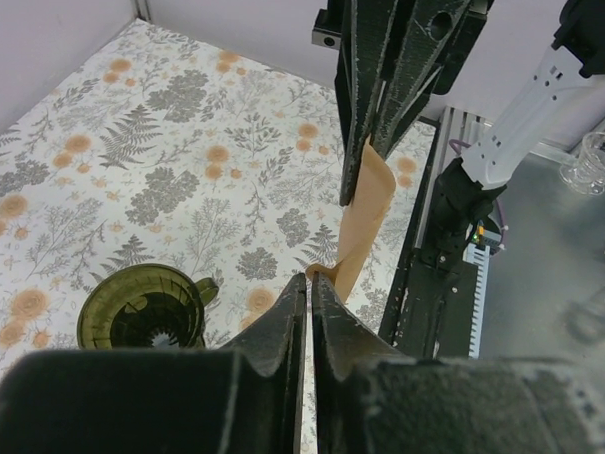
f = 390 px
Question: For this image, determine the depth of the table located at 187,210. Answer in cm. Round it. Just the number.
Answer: 65

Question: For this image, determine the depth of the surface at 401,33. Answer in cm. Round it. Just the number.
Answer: 15

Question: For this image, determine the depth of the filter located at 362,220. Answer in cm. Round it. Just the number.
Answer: 16

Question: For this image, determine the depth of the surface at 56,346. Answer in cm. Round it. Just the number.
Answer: 52

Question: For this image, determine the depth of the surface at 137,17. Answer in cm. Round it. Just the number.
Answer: 91

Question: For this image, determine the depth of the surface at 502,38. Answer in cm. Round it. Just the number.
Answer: 71

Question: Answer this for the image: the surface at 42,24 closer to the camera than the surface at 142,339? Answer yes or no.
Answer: no

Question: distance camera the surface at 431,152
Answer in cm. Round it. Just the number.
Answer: 78

